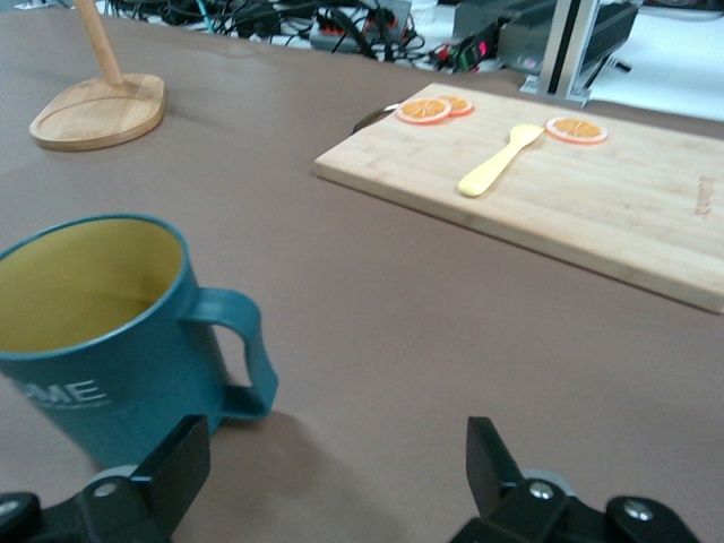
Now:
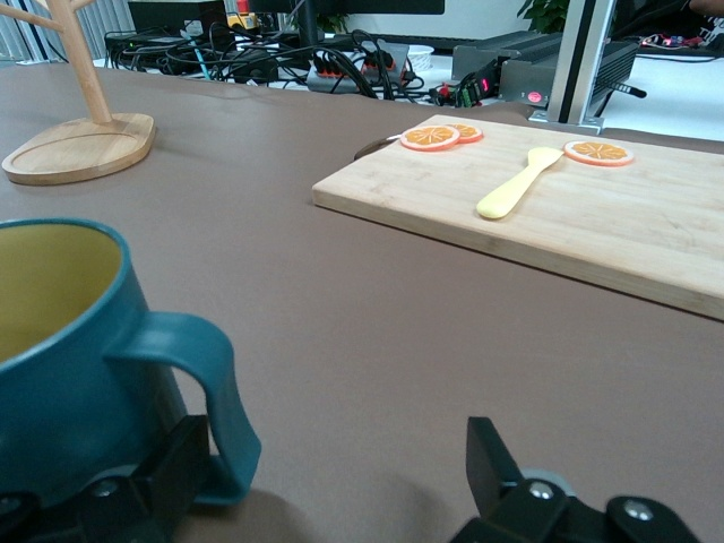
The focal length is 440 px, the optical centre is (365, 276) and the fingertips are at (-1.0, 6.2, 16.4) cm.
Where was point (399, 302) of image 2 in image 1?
[387, 269]
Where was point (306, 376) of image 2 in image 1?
[310, 328]
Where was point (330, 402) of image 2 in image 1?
[329, 349]
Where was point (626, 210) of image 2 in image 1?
[588, 190]
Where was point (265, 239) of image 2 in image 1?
[273, 209]
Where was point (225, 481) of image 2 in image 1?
[253, 403]
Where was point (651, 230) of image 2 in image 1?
[604, 209]
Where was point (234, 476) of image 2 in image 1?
[260, 400]
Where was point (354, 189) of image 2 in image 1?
[352, 164]
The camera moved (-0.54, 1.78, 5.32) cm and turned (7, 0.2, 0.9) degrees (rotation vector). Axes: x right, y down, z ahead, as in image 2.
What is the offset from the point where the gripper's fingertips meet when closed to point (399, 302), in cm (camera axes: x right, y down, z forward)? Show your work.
Same point in image 1: (387, 269)
Lens distortion: small
With the camera's turn undone = (387, 269) rotated by (-7, -0.2, -0.9) degrees = (386, 323)
Disparity in y = 323 - 302 = 21 px
Pixels from centre = 323 - 276 = 47 px
Depth = (focal length × move down - pixels from centre × move ahead) / disparity = (440 × 1.78 - 47 × 5.32) / 21 = (783.2 - 250.04) / 21 = 533.16 / 21 = 25.4 cm
Right of the camera = (x - centre x) × depth / focal length = (399 - 365) × 25.4 / 440 = 2.0 cm
Down from the camera = (y - centre y) × depth / focal length = (302 - 276) × 25.4 / 440 = 1.5 cm
From the fingertips = (right, down, depth) - fingertips = (2.0, 1.5, 25.4) - (-1.0, 6.2, 16.4) = (3.0, -4.7, 9.0) cm
Between the fingers? no
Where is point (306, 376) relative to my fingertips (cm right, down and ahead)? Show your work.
Same point in image 1: (310, 328)
Lens distortion: small
With the camera's turn undone = (310, 328) rotated by (-7, -0.2, -0.9) degrees = (308, 385)
Disparity in y = 385 - 376 = 9 px, too small to triangulate
Depth by eye ≈ 21.5 cm
Right of the camera = (x - centre x) × depth / focal length = (306 - 365) × 21.5 / 440 = -2.9 cm
Down from the camera = (y - centre y) × depth / focal length = (376 - 276) × 21.5 / 440 = 4.9 cm
From the fingertips = (right, down, depth) - fingertips = (-2.9, 4.9, 21.5) - (-1.0, 6.2, 16.4) = (-1.9, -1.3, 5.1) cm
Between the fingers? no
